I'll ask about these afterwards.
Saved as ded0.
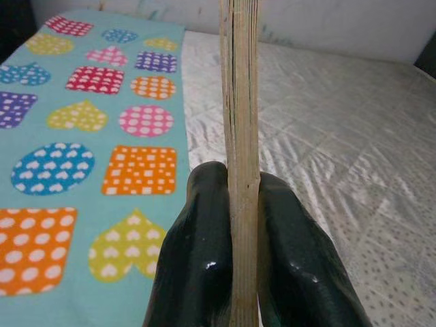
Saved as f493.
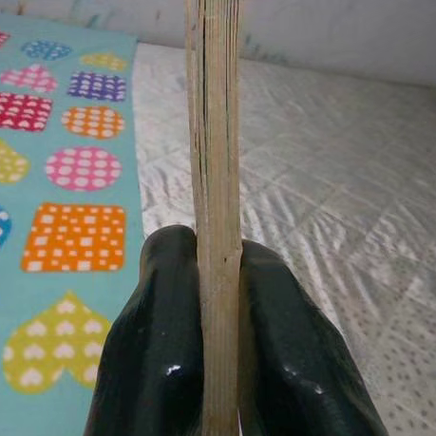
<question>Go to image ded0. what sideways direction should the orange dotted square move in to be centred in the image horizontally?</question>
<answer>right</answer>
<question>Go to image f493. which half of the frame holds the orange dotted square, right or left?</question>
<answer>left</answer>
